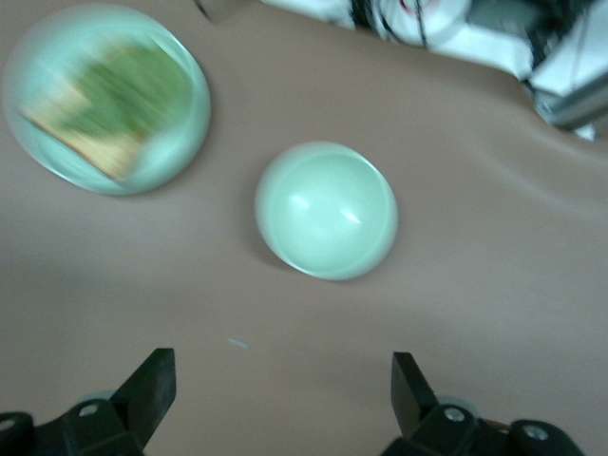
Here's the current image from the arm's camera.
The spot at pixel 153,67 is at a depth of 16 inches.
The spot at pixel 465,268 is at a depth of 17 inches.
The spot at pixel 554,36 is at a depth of 17 inches.
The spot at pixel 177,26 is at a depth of 17 inches.
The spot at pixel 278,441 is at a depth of 16 inches.
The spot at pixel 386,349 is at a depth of 17 inches.
